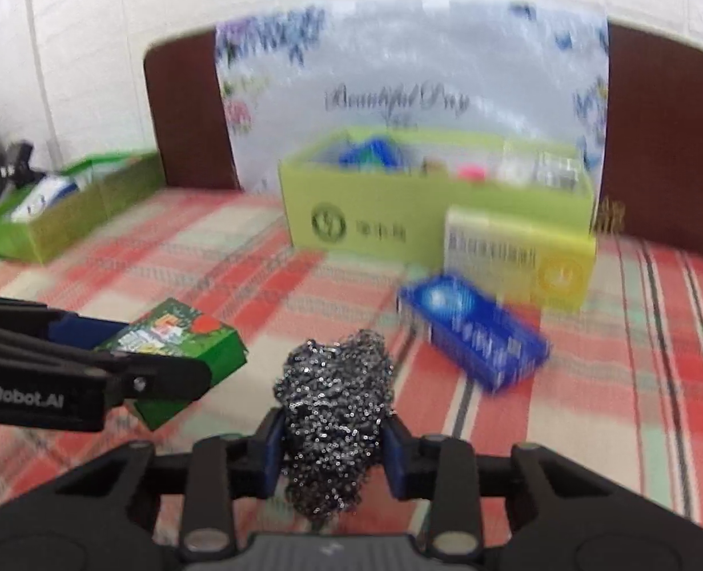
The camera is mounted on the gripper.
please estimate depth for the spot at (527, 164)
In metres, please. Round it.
0.44
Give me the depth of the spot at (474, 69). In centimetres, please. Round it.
41
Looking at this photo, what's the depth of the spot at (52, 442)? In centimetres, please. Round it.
23
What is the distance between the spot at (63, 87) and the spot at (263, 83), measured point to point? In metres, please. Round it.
0.54
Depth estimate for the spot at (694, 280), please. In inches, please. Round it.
13
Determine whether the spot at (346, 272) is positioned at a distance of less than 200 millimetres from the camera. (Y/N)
N.
